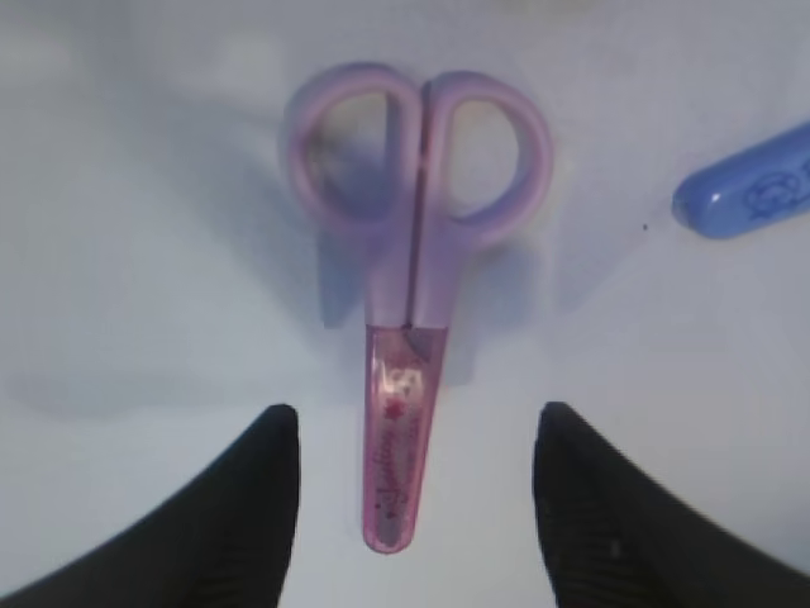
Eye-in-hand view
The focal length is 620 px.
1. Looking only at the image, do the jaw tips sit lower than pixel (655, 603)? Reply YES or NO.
NO.
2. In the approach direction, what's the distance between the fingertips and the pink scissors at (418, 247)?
30 millimeters in the pointing direction.
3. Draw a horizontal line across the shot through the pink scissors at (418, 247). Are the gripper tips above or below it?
The gripper tips appear below the pink scissors at (418, 247) in the shot.
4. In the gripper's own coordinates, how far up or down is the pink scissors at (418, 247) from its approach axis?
Shift 35 millimeters up.
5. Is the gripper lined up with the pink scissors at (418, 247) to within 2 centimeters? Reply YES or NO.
NO
